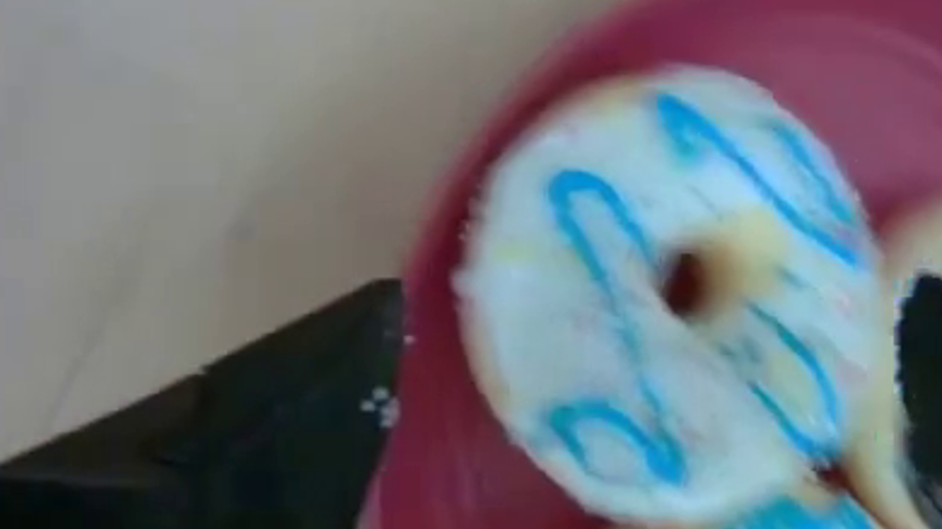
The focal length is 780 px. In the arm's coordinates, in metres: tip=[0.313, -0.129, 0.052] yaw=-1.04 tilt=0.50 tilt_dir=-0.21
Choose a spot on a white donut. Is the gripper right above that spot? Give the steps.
White donut: at (679, 329)
Where the gripper would land: (570, 296)
Error right in the image ≈ 0.020 m
Error up in the image ≈ -0.007 m
Image right, in the arm's axes = (cos(yaw), sin(yaw)) = (cos(-1.04), sin(-1.04)) = (0.506, -0.862)
Image up, in the arm's axes = (-sin(yaw), cos(yaw)) = (0.862, 0.506)
Move = error right * image right + error up * image up = 0.020 * (0.506, -0.862) + (-0.007) * (0.862, 0.506) = (0.004, -0.021) m
Target = tip + move = (0.313, -0.129) + (0.004, -0.021) = (0.317, -0.150) m
Length of the move = sqrt(0.004^2 + (-0.021)^2) = 0.021 m
Lined up (within 0.02 m)? 0.021 >= 0.02, so no
